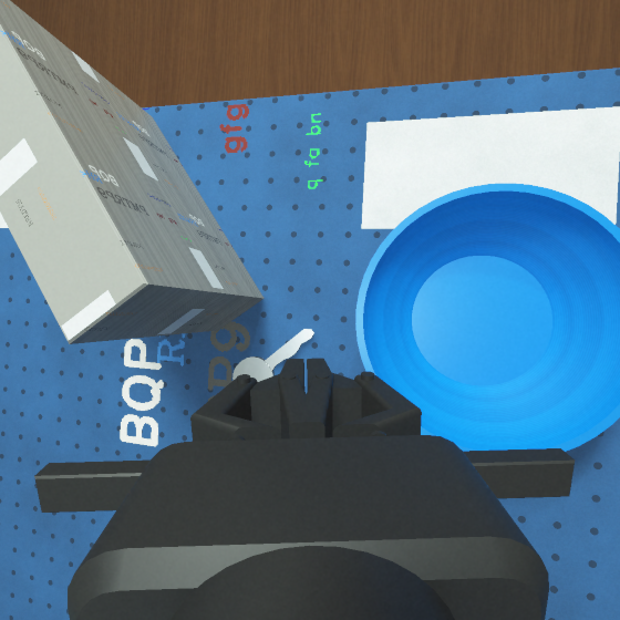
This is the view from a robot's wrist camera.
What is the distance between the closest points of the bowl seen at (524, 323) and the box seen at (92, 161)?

approximately 2 in

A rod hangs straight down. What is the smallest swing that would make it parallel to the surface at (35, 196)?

approximately 90°

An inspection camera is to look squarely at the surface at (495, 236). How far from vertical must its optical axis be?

approximately 45°

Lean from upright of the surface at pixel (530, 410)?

approximately 42°

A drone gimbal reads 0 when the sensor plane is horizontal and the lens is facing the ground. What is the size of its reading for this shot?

approximately 13°

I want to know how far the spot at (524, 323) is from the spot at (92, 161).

approximately 8 in

